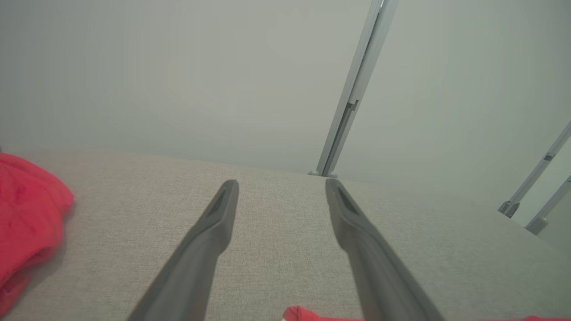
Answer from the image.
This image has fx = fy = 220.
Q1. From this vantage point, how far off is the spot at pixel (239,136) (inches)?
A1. 25.8 in.

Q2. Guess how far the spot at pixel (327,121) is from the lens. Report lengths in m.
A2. 0.680 m.

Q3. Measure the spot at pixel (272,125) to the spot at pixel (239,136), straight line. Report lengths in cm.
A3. 10.4 cm.

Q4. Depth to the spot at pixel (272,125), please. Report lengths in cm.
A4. 65.8 cm.

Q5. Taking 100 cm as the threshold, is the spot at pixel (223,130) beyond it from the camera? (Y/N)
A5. N.

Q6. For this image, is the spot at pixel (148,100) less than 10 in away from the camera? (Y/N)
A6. N.

